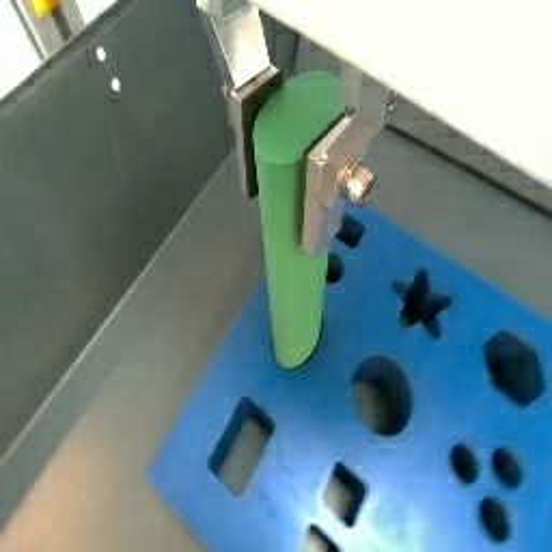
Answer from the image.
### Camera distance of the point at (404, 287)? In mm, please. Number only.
269

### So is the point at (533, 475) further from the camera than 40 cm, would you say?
No.

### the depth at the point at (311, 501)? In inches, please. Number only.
8.2

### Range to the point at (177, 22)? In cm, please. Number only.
28.4

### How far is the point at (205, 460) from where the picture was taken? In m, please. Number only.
0.219

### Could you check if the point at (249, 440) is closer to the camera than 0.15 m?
No.

